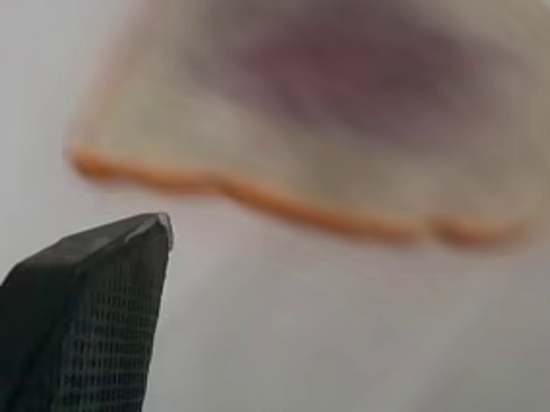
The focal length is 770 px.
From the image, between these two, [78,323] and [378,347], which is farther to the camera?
[378,347]

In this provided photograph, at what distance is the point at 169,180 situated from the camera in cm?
20.0

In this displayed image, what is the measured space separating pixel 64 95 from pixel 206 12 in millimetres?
46

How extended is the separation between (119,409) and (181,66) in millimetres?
141

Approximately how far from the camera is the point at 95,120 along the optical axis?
20.5cm

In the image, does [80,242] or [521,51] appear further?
[521,51]

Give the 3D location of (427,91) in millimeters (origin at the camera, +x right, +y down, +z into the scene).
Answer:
(43, -32, 212)

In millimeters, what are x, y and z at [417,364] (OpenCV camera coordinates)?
(34, 38, 184)

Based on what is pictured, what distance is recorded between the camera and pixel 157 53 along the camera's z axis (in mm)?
215

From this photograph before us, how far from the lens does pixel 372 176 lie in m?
0.200

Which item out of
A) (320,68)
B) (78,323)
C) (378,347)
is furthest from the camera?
(320,68)

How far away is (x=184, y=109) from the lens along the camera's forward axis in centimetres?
20.7

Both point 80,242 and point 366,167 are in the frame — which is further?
point 366,167

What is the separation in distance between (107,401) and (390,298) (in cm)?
11.9

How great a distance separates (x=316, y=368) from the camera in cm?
18.3

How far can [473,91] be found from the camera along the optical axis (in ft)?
0.700

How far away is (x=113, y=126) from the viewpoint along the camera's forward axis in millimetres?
204

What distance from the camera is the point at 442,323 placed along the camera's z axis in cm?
18.9

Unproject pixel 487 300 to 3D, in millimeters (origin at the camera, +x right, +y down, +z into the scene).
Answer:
(54, 24, 192)

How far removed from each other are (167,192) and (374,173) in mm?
54

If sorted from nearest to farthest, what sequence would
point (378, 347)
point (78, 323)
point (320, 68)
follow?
1. point (78, 323)
2. point (378, 347)
3. point (320, 68)

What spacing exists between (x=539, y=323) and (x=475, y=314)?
0.017 meters
